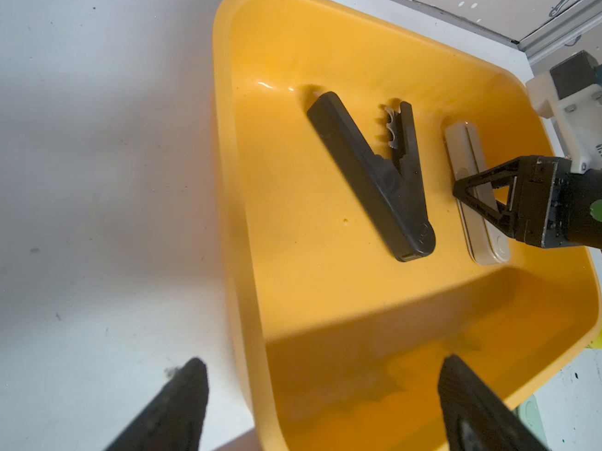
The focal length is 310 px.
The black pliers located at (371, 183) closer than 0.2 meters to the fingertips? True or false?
true

